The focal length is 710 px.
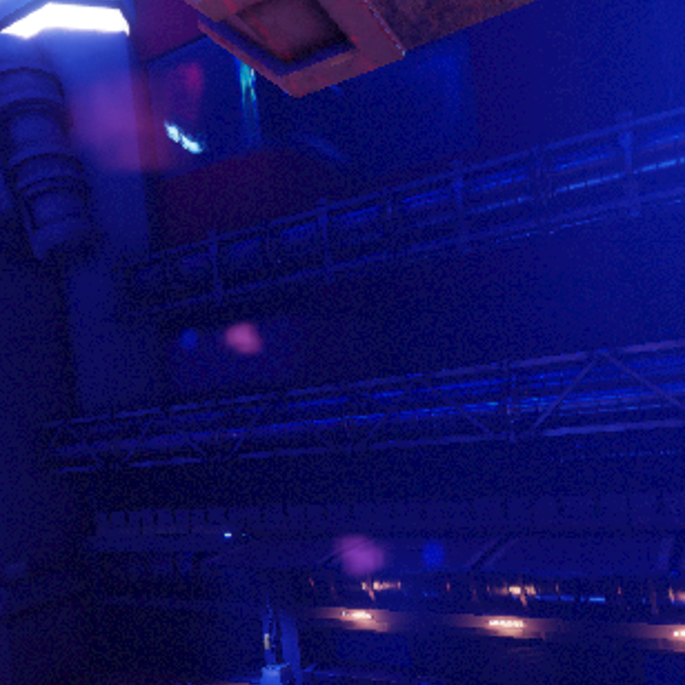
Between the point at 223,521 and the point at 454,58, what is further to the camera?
the point at 454,58

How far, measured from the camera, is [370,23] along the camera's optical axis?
1559 millimetres

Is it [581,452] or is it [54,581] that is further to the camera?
[54,581]

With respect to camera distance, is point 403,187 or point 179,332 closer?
point 403,187

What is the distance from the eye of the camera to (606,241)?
3415 centimetres

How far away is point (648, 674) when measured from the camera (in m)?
19.9

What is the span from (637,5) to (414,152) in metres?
23.9

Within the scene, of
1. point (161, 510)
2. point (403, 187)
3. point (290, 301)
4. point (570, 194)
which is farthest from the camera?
point (290, 301)

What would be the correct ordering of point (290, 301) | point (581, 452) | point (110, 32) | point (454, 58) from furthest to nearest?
1. point (454, 58)
2. point (110, 32)
3. point (290, 301)
4. point (581, 452)

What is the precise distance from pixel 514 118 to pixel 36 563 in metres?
28.1

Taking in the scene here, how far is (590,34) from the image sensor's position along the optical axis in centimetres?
3693

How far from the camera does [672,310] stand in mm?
36714

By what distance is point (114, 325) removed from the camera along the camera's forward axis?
3093 centimetres

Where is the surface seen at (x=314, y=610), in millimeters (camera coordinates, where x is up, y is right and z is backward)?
(-9408, -999, -23766)

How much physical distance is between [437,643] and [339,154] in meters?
23.6

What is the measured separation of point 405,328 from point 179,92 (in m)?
14.8

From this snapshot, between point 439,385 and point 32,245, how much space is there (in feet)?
53.5

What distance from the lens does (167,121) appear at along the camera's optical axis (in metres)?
33.0

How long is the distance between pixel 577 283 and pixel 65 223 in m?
21.2

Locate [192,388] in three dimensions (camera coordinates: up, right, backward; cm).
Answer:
(-215, -665, -3079)

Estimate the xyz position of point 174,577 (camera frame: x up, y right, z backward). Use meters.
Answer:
(-9.36, -6.68, -26.79)

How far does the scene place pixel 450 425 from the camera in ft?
68.0

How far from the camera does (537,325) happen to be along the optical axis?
32.1 metres
